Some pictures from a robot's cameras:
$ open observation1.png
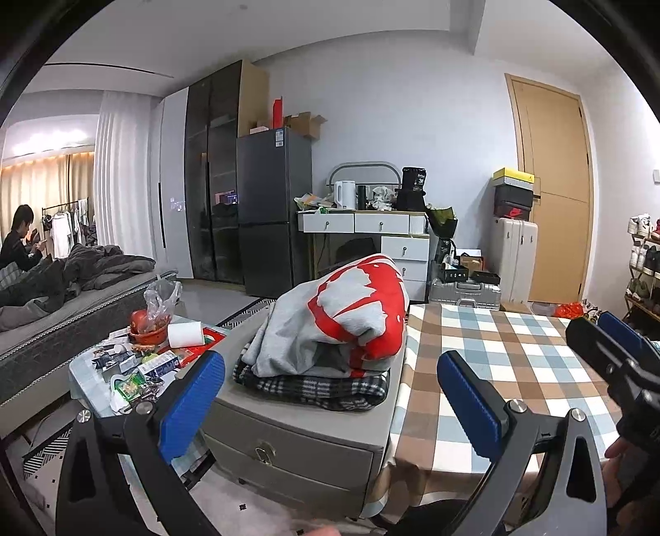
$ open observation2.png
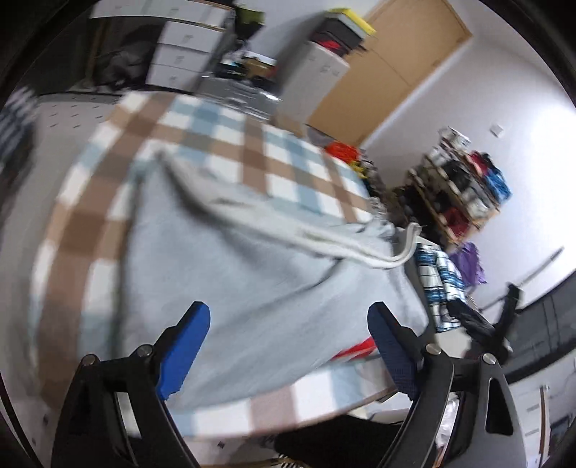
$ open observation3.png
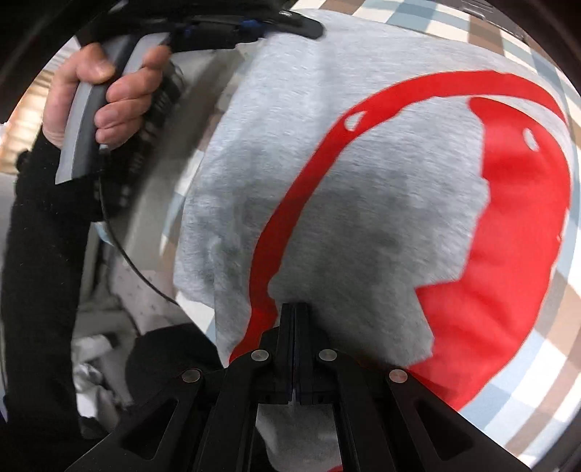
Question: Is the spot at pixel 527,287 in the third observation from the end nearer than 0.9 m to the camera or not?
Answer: No.

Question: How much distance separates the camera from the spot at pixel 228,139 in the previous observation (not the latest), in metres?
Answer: That's 0.37 m.

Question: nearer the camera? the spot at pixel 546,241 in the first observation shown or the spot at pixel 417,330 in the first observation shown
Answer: It looks like the spot at pixel 417,330 in the first observation shown is nearer.

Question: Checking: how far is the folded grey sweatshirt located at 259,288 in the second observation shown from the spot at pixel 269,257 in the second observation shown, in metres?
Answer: Close to 0.04 m.

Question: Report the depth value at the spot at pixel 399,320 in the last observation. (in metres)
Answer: Depth: 0.08 m.

